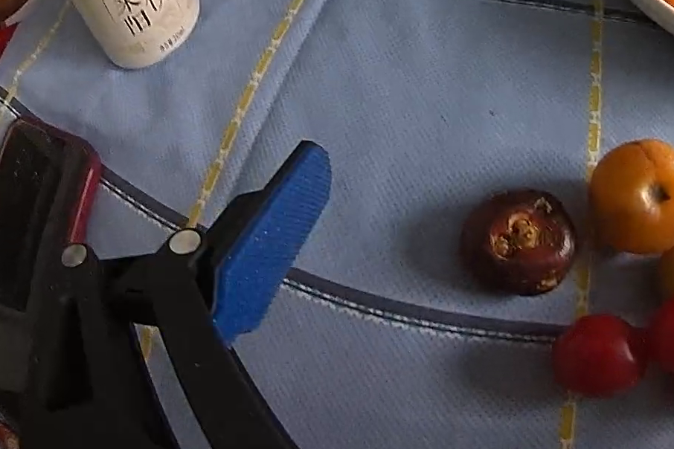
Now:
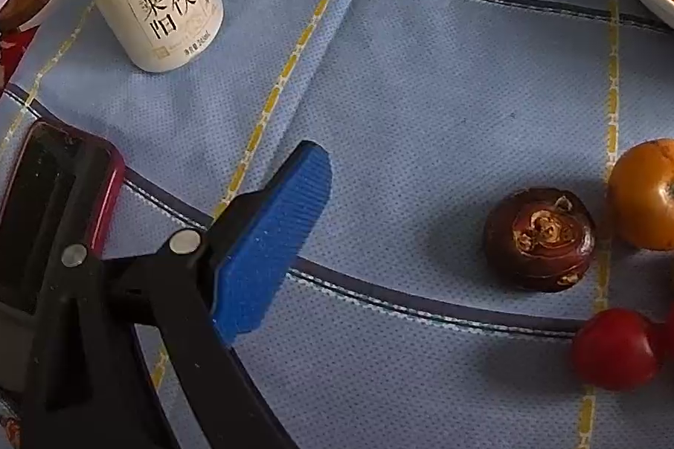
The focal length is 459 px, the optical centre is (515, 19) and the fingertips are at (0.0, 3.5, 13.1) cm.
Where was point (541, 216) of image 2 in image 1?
[519, 219]
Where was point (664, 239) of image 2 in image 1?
[646, 243]
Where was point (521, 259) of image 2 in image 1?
[499, 263]
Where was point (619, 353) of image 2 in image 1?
[600, 359]
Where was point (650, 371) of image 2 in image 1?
[632, 377]
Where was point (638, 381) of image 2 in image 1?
[620, 388]
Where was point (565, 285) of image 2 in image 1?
[545, 289]
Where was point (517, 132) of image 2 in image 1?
[496, 131]
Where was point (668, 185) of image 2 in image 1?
[650, 188]
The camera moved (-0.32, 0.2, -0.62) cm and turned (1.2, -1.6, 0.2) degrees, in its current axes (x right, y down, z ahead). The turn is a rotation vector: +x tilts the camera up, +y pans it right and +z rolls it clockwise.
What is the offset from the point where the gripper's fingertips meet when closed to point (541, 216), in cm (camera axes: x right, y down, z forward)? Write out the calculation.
In image 1: (519, 219)
Lens distortion: large, but it has little effect on this depth
With the camera's turn undone = (519, 219) rotated by (-1.2, 1.6, -0.2) degrees = (533, 231)
Disparity in y = 231 - 216 = 15 px
Pixels from centre = 231 - 19 = 212 px
Depth = (focal length * move down - pixels from centre * move ahead) / disparity = (459 * 0.2 - 212 * (-0.62)) / 15 = (91.8 - (-131.44)) / 15 = 223.24 / 15 = 14.9 cm
Right of the camera ≈ 0.9 cm
Down from the camera ≈ 6.9 cm
Offset = (right, down, depth) - fingertips = (0.9, 6.9, 14.9) - (0.0, 3.5, 13.1) = (0.9, 3.4, 1.8) cm
If I closed now, would that point be between the fingertips? no
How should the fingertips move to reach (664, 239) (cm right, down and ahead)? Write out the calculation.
In image 1: (646, 243)
Lens distortion: too large to triangulate
Depth by eye ≈ 14.9 cm
Right of the camera ≈ 5.5 cm
Down from the camera ≈ 8.1 cm
Offset = (right, down, depth) - fingertips = (5.5, 8.1, 14.9) - (0.0, 3.5, 13.1) = (5.5, 4.6, 1.8) cm
If I closed now, would that point be between the fingertips? no
